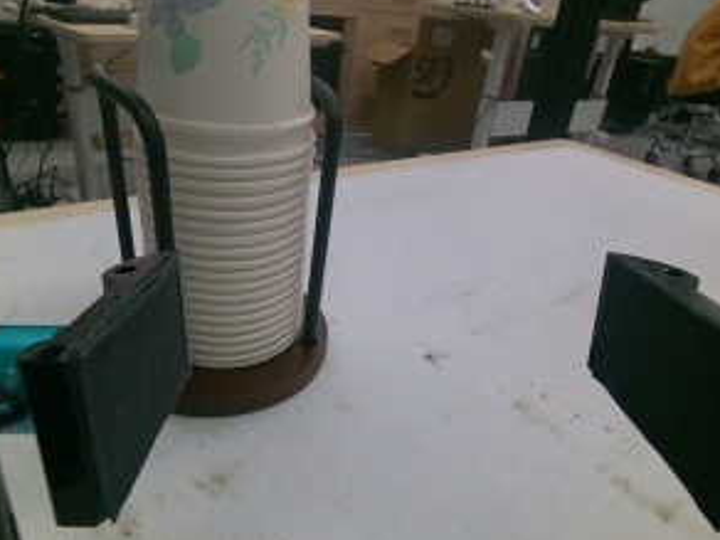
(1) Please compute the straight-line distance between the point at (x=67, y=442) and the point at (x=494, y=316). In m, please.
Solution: Measured point to point, the point at (x=67, y=442) and the point at (x=494, y=316) are 0.283 m apart.
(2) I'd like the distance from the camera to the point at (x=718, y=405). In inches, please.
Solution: The estimated depth of the point at (x=718, y=405) from the camera is 2.9 in.
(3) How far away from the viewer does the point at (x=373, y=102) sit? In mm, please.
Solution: The z-distance from the camera to the point at (x=373, y=102) is 2907 mm.
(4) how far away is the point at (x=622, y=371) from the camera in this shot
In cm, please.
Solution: In this image, the depth of the point at (x=622, y=371) is roughly 9.7 cm.
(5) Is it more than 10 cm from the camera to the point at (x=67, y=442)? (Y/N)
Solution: N.
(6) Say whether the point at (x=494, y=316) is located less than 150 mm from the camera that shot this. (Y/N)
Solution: N.
